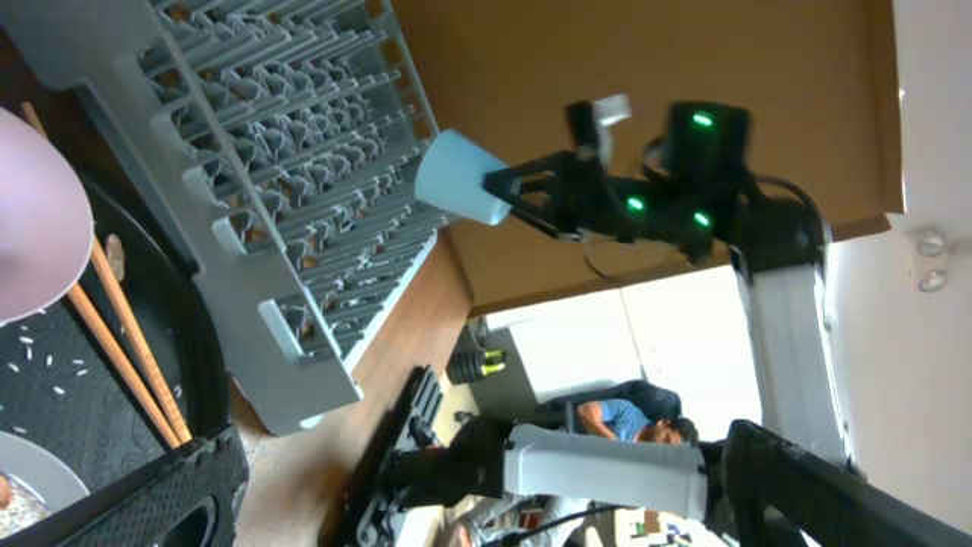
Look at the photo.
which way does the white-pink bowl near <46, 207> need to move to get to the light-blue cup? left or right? right
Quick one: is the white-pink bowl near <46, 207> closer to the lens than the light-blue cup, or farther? closer
